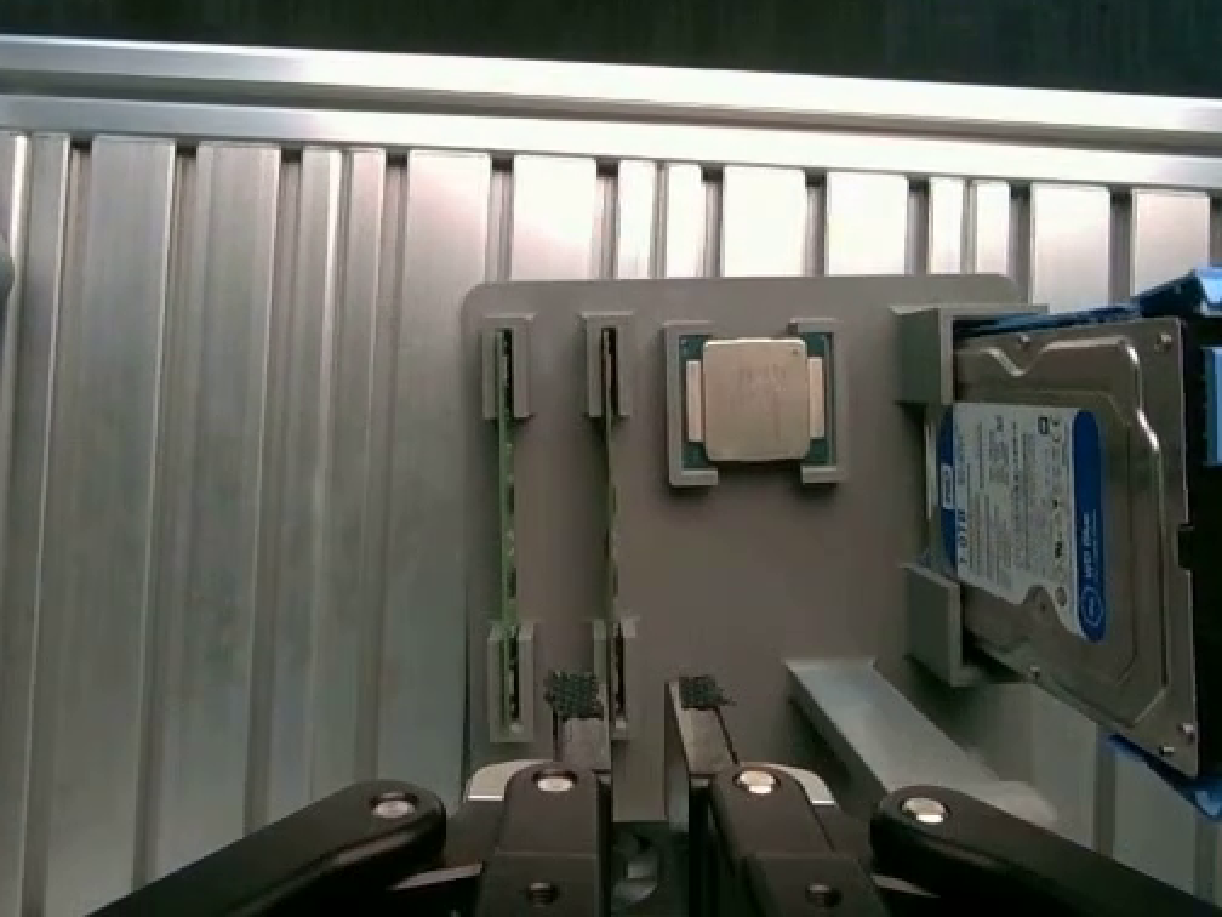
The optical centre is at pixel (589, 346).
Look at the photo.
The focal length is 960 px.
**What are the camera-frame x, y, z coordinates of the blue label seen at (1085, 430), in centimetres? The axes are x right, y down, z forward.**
12.6, 2.1, 24.1

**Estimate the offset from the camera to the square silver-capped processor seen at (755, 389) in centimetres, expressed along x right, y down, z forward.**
5.8, 1.5, 33.7

